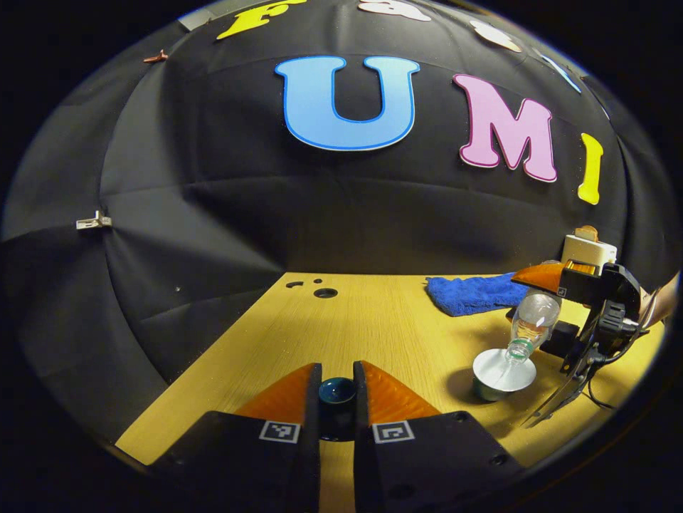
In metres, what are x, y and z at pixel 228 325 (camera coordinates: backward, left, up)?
(-0.581, 0.329, -0.228)

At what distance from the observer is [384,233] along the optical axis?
0.551 meters

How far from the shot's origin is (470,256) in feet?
1.848

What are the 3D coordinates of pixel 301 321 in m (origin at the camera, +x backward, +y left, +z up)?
(-0.405, 0.075, -0.138)

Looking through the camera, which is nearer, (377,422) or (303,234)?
(377,422)

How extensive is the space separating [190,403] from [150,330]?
16.50 inches

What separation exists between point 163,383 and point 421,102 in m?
1.065

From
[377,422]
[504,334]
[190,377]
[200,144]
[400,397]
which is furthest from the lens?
[200,144]

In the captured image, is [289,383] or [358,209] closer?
[289,383]

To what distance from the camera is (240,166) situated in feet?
1.554

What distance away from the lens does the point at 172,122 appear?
38.9 centimetres

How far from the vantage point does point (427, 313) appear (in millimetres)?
431

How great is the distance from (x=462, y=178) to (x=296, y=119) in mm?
413

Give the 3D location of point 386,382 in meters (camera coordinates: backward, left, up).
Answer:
(-0.113, -0.027, -0.084)

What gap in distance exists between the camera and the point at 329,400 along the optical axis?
0.103 meters

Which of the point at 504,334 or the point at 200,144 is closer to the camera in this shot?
the point at 504,334

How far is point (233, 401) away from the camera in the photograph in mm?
187

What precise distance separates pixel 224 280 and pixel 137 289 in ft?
0.858

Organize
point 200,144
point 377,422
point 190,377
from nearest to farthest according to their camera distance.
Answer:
point 377,422, point 190,377, point 200,144

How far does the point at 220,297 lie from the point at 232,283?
0.209 feet

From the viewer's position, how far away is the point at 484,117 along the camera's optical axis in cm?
36.9

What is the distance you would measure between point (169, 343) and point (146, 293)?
171 millimetres

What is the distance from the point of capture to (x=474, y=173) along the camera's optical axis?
1.479 ft
